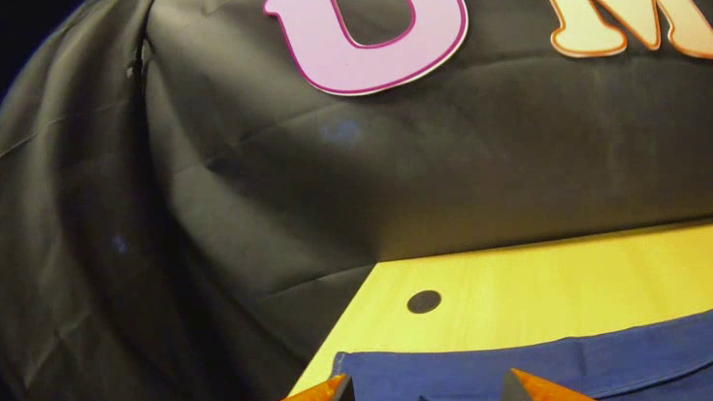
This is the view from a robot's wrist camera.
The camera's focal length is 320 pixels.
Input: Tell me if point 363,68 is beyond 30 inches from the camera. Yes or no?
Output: no
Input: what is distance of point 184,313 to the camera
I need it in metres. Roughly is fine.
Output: Approximately 0.58 metres.
